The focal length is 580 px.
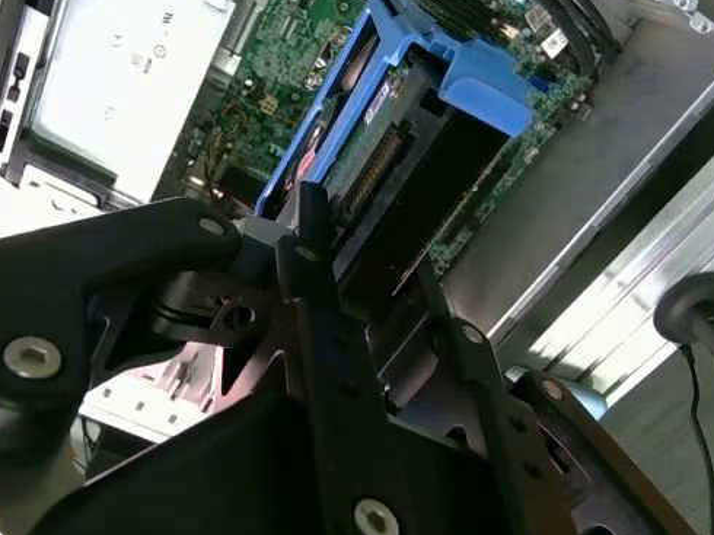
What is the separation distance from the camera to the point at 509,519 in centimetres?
7.7

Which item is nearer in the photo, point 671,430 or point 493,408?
point 493,408

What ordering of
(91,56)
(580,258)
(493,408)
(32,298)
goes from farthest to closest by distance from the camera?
(580,258) > (91,56) > (493,408) > (32,298)

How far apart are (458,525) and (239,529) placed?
31mm

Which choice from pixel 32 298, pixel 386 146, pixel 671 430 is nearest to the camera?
pixel 32 298

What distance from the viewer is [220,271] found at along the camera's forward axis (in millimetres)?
108

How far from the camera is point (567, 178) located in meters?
0.43

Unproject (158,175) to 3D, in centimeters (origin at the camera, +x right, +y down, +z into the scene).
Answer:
(-11.7, -5.4, 33.3)

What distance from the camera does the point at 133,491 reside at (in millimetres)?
61

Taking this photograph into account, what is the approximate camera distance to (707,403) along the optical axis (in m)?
1.84

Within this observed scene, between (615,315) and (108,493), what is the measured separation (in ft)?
1.98

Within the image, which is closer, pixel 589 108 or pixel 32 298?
pixel 32 298

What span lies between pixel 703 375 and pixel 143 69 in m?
1.92

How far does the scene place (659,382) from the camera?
70.63 inches

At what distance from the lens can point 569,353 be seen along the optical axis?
0.61 metres

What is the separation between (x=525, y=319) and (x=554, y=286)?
0.03m

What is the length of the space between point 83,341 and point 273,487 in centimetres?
3.1

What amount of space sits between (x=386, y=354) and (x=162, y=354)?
0.05 m

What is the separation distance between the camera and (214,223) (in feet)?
0.36

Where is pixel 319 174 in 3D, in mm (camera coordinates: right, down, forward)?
(-11, -26, 162)

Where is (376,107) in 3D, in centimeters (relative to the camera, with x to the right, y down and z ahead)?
(0.5, -4.0, 14.6)

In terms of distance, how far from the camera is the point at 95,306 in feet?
0.28

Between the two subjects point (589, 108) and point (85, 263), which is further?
point (589, 108)
